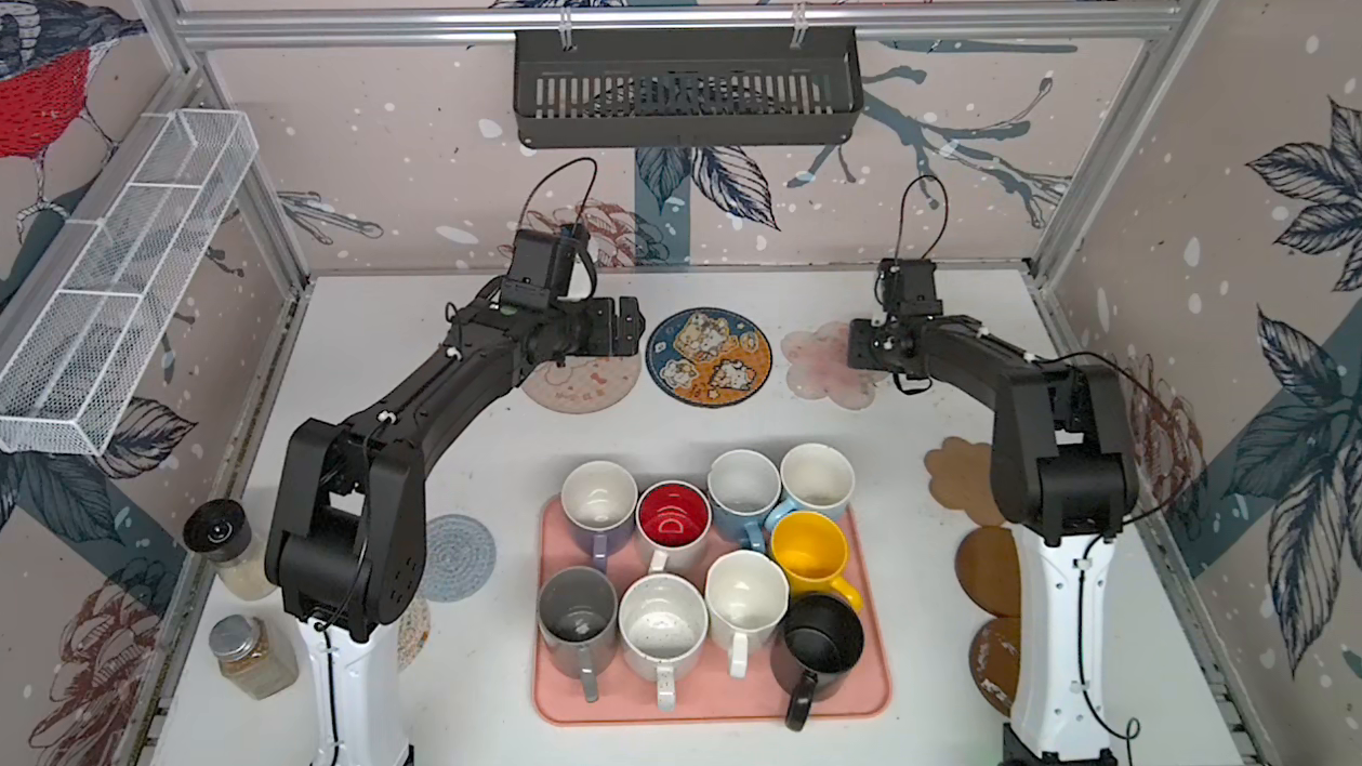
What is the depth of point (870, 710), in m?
0.815
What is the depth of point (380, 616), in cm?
52.3
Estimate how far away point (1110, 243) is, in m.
1.165
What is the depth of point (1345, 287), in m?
0.726
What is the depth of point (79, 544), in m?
0.802
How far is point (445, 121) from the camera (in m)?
1.081
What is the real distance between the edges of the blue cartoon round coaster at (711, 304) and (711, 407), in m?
0.171
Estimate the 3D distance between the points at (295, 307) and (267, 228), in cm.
13.9
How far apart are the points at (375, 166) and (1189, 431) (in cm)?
111.4
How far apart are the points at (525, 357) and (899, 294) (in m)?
0.461
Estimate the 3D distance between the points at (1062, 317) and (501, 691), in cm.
99.2
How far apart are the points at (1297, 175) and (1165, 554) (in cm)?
47.7
